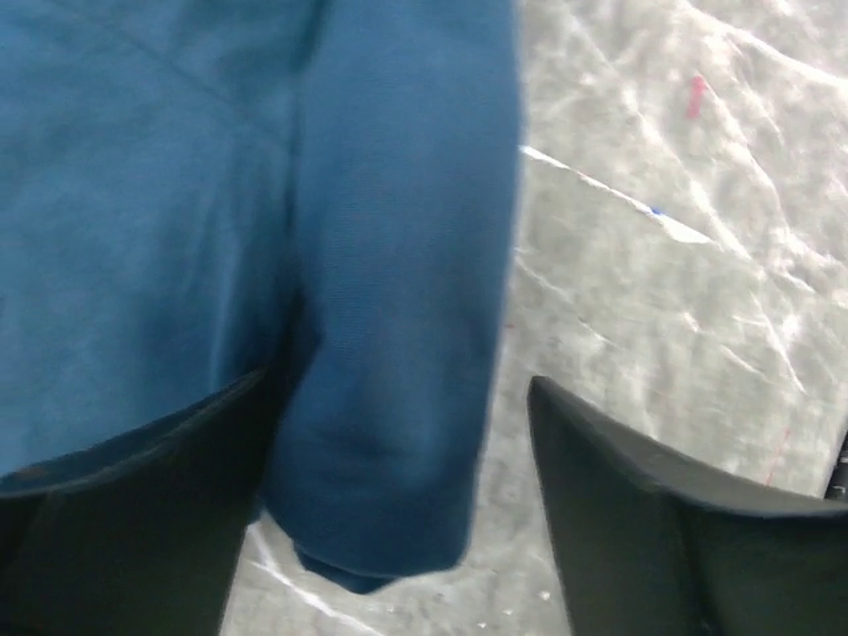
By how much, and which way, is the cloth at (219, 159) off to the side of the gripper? 2.0 inches to the left
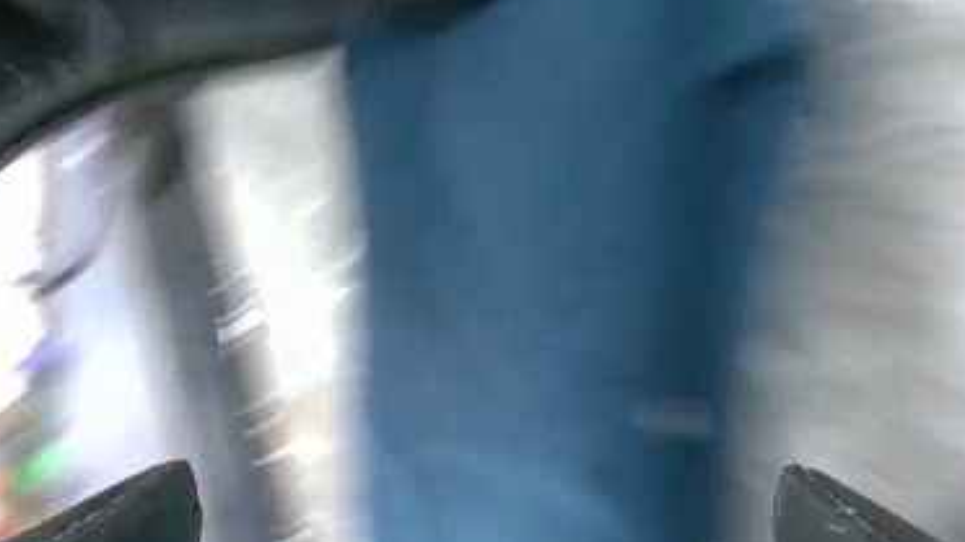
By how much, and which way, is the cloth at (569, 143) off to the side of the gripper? 0.5 inches to the right
